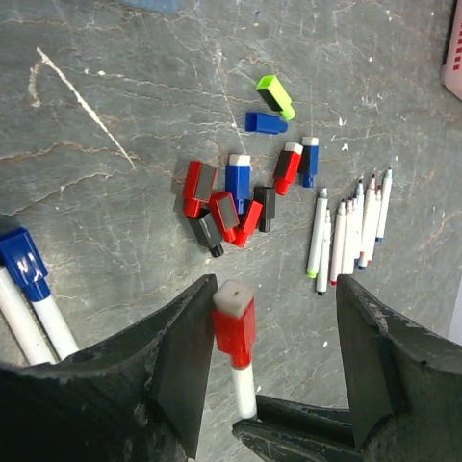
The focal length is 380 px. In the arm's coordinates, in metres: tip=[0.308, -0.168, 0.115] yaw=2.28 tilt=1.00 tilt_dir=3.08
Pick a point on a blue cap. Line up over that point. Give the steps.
Blue cap: at (21, 259)
Going straight down, the gripper lands at: (142, 236)
Gap right in the picture ≈ -0.063 m
Gap up in the picture ≈ 0.003 m
Picture right, in the arm's axes = (cos(yaw), sin(yaw)) = (cos(2.28), sin(2.28)) = (-0.651, 0.759)
Picture up, in the arm's axes = (-sin(yaw), cos(yaw)) = (-0.759, -0.651)
Move = gap right · picture right + gap up · picture up = -0.063 · (-0.651, 0.759) + 0.003 · (-0.759, -0.651) = (0.039, -0.050) m
New position = tip + move = (0.308, -0.168) + (0.039, -0.050) = (0.347, -0.218) m
Distance to move = √(0.039² + (-0.050)²) = 0.063 m
Lined up before the move (within 0.02 m)? 0.063 ≥ 0.02, so no
